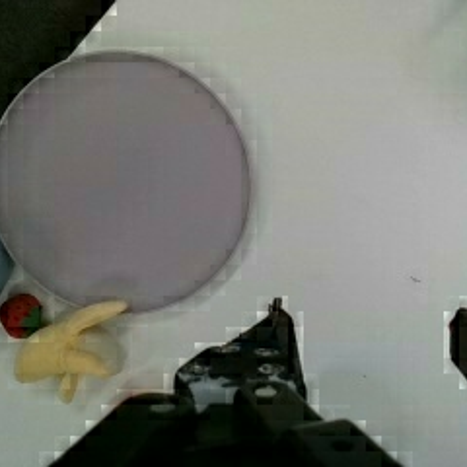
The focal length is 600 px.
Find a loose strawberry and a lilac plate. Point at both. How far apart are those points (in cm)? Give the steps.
Loose strawberry: pixel (20, 314), depth ≈ 53.0 cm
Lilac plate: pixel (119, 179), depth ≈ 54.0 cm
Offset across the image ≈ 14.6 cm
Depth offset = 54.0 − 53.0 = 1.0 cm
Distance = √(offset across the image² + depth offset²) = √(14.6² + 1.0²) = 14.6 cm
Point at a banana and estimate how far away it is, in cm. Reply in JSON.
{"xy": [71, 345], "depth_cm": 51.2}
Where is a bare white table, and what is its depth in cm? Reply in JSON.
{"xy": [421, 146], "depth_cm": 55.9}
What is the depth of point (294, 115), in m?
0.554
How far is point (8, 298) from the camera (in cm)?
54.0
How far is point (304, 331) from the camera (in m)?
0.549
